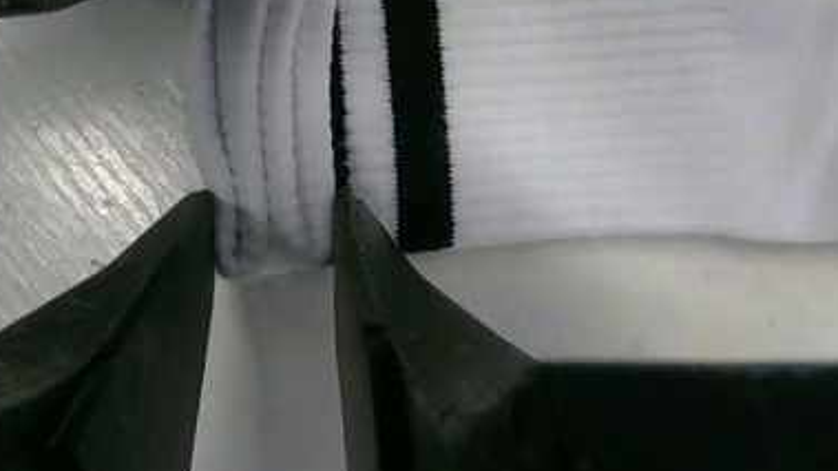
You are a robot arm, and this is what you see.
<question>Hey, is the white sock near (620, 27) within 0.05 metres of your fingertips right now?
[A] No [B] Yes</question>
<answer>[A] No</answer>
